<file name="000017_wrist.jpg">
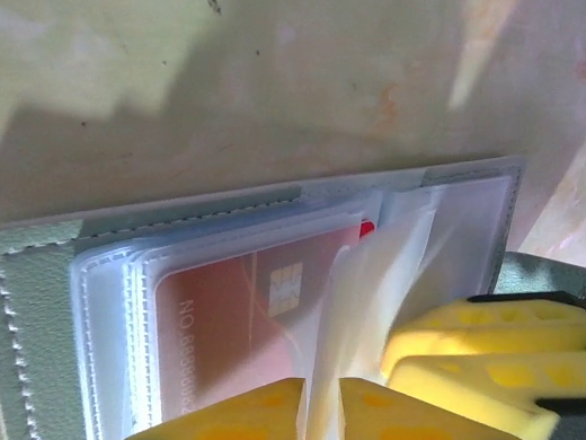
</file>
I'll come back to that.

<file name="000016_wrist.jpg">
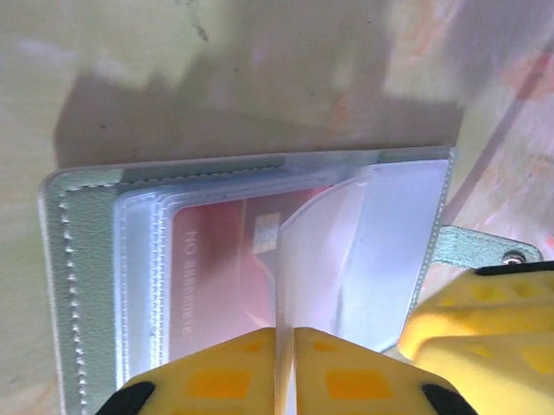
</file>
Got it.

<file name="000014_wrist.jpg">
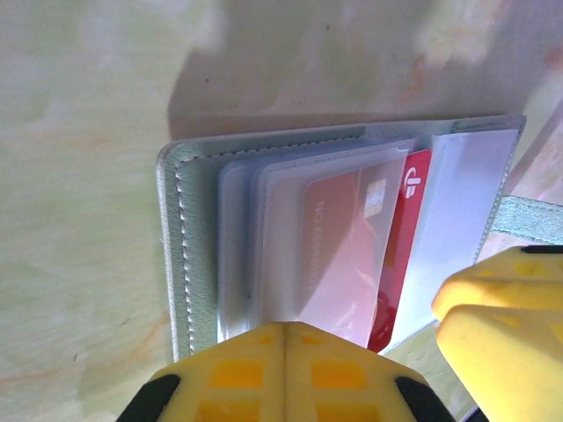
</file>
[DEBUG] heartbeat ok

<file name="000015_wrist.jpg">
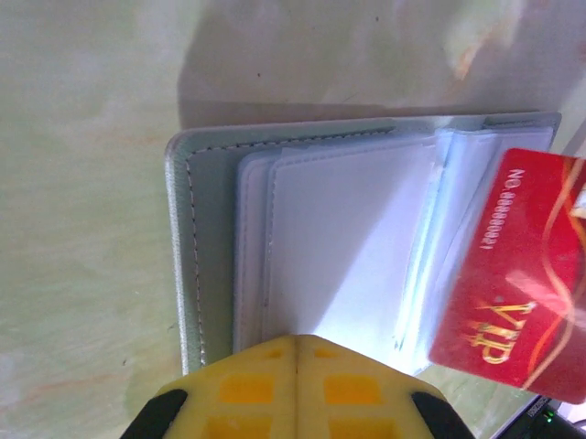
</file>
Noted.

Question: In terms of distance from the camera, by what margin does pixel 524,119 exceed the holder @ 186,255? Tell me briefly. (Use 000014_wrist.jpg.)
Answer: Estimated 8.4 cm.

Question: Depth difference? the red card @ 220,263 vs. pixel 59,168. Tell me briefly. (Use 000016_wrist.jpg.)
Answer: Something like 2.1 cm.

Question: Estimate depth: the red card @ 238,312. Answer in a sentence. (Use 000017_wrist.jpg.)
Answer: The camera is 8.6 cm from the red card @ 238,312.

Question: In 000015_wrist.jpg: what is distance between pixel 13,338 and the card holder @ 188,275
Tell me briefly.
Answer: Best guess: 3.1 cm.

